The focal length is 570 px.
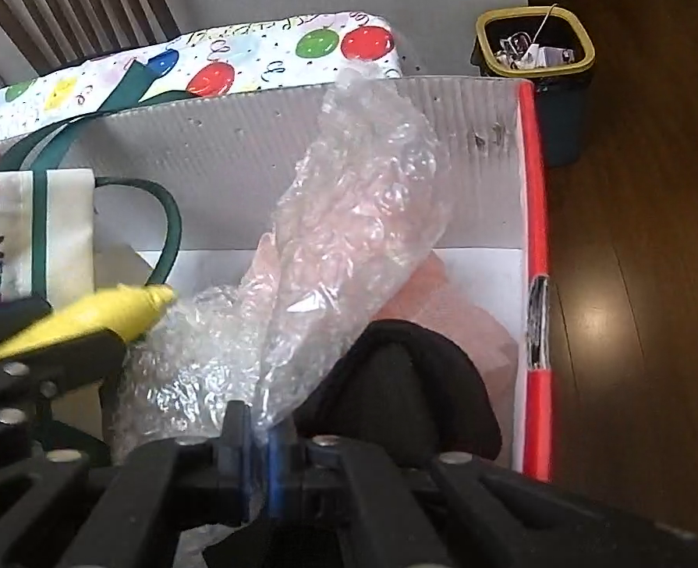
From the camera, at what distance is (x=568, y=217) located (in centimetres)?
118.3

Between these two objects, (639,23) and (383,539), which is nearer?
(383,539)

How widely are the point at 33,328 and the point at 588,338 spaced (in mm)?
1025

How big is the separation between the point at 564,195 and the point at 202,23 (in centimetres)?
88.3

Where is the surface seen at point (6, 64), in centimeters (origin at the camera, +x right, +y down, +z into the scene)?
(-84.5, -56.3, 120.5)

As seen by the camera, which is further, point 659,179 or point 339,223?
point 659,179

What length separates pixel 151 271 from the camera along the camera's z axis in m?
0.270

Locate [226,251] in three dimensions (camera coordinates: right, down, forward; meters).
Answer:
(-0.070, -0.019, 0.326)

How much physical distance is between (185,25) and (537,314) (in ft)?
4.067

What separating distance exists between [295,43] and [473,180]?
0.247 metres

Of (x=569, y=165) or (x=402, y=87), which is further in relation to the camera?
(x=569, y=165)

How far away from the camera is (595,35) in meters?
1.473

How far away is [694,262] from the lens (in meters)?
1.059

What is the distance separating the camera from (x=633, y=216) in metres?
1.148

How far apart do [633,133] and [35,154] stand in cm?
135.6

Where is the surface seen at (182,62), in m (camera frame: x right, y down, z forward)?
(-0.137, -0.189, 0.454)

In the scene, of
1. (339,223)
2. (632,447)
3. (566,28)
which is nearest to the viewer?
(339,223)

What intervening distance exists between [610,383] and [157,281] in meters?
0.938

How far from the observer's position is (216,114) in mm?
243

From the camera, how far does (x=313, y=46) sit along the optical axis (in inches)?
16.54

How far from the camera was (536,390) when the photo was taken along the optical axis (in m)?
0.142

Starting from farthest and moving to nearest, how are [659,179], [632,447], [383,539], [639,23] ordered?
[639,23] → [659,179] → [632,447] → [383,539]

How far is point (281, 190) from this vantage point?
27.8 centimetres
